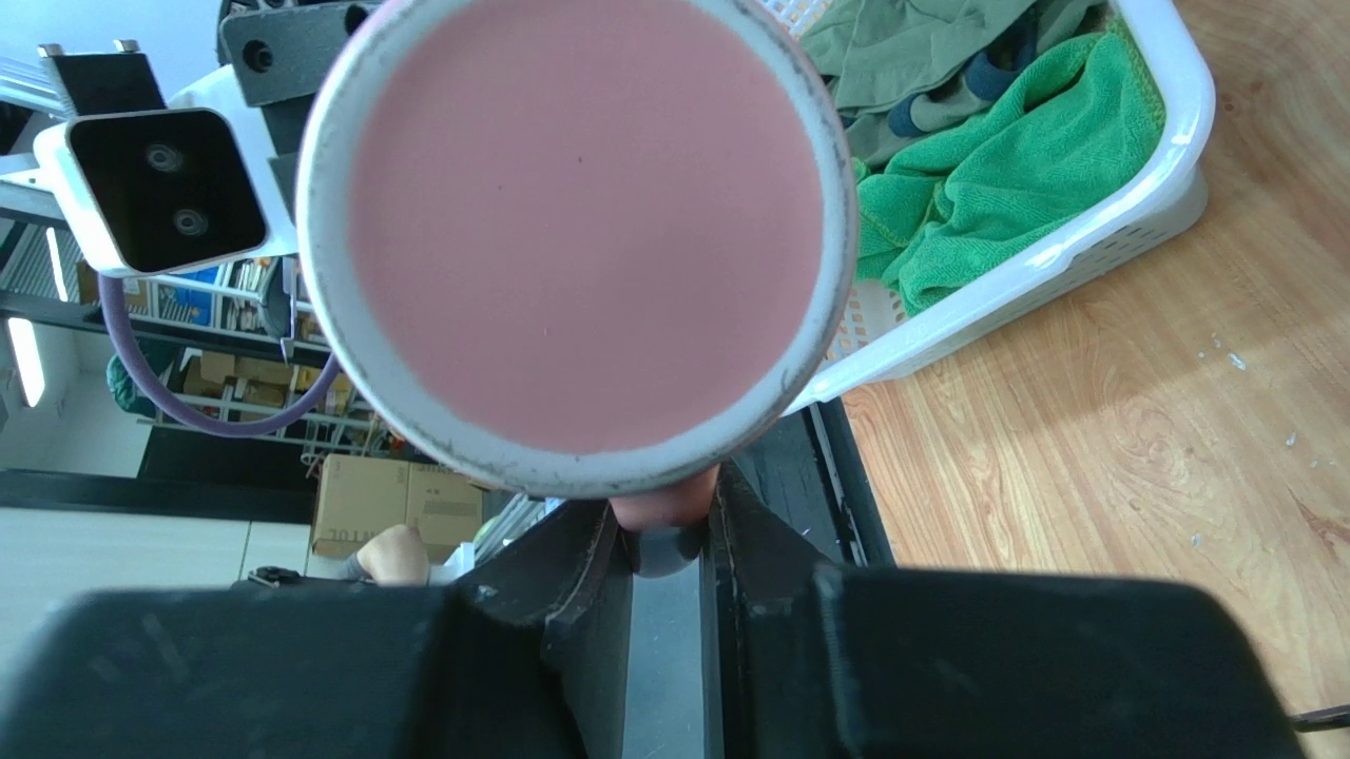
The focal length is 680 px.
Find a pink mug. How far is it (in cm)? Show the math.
Position in the image: (579, 238)
Endpoints: (301, 249), (855, 249)
Size in pixels = 855 - 301 = 554 px
Actual size ≈ 6.0 cm
Distance from the camera = focal length * actual size / size in pixels = 680 * 6.0 / 554 = 7.4 cm
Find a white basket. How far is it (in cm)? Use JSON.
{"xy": [1111, 222], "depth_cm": 24.4}
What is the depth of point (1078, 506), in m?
0.338
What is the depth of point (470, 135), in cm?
6.9
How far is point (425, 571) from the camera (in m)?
1.138
